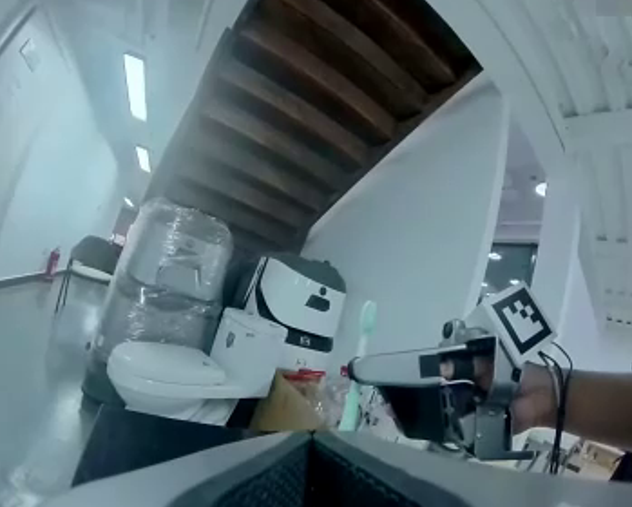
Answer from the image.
What's the distance from my viewpoint to point x=143, y=261?
(1) 1.84 meters
(2) 1.21 meters
(2)
Length of the straight line joining point x=435, y=415 and point x=203, y=334?
(1) 2.34 meters
(2) 0.75 meters
(3) 1.33 meters
(4) 0.43 meters
(3)
Which one's nearer, point x=497, y=174 or point x=511, y=424?
(1) point x=497, y=174
(2) point x=511, y=424
(2)
What's the length of the vector from point x=497, y=174 to point x=143, y=261?
(1) 3.72 meters
(2) 1.85 meters
(2)
Quick one: point x=435, y=415 nearer the lens than point x=239, y=57?
(1) Yes
(2) No
(1)
What depth would a depth sensor at the camera report for point x=203, y=334?
(1) 1.32 meters
(2) 0.29 meters
(3) 0.61 meters
(4) 0.13 meters
(1)
how far away is point x=248, y=239 from point x=239, y=57
(1) 1.56 meters
(2) 0.71 meters
(3) 0.15 meters
(4) 0.32 meters
(1)
